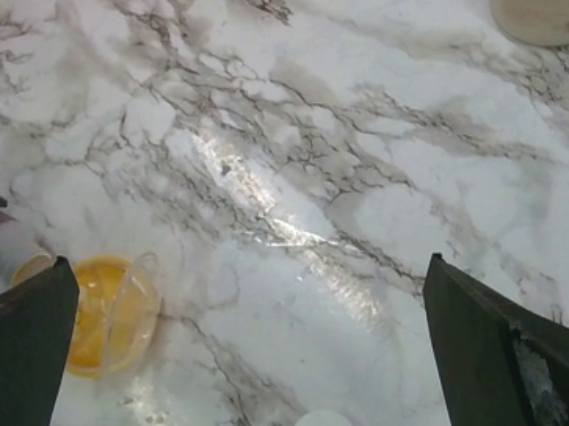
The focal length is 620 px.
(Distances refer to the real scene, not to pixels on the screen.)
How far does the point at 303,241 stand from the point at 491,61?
168 millimetres

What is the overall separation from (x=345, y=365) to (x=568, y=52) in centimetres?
23.9

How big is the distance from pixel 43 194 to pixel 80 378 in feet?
0.44

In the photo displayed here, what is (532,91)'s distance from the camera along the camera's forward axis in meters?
0.38

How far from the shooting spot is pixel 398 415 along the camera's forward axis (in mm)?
334

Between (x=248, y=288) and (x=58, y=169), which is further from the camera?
(x=58, y=169)

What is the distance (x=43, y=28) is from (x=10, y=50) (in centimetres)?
3.2

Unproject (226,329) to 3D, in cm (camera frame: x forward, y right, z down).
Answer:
(37.0, -3.5, 7.0)

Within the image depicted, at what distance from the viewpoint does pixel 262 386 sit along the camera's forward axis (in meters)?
0.35

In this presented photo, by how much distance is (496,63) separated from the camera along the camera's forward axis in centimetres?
39.4

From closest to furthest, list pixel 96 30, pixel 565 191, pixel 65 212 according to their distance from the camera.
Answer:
pixel 565 191, pixel 65 212, pixel 96 30

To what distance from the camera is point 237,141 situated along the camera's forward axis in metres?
0.41

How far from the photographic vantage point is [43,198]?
1.409 ft

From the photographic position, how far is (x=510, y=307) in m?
0.12

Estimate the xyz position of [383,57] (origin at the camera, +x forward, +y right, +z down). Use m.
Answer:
(0.413, 0.066, -0.105)

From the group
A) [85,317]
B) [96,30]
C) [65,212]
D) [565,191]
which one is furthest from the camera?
[96,30]

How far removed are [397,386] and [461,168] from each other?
135mm

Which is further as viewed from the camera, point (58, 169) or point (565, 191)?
point (58, 169)

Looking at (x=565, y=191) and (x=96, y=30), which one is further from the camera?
(x=96, y=30)

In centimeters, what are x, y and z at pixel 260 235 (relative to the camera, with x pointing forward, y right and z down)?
(38.6, -1.5, 1.4)

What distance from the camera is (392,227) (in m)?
0.37

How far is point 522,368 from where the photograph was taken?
3.71 inches

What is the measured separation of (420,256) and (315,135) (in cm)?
10.5
